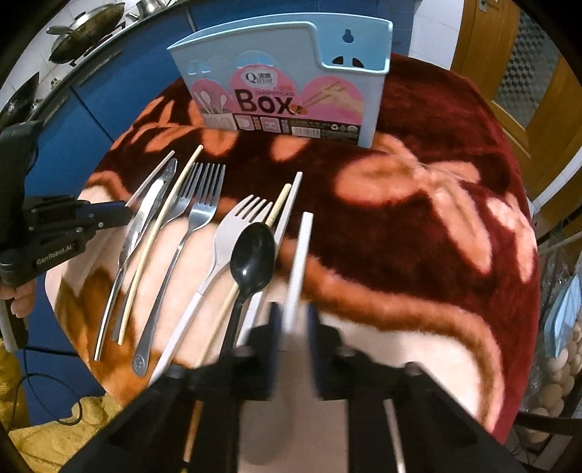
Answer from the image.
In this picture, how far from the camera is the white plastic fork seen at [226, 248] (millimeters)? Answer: 143
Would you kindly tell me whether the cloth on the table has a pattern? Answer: Yes, the cloth is patterned.
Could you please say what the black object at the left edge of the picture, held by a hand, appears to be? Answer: It appears to be a camera, printed as part of the picture on the cloth or surface.
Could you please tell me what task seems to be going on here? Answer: Sorting utensils into a box
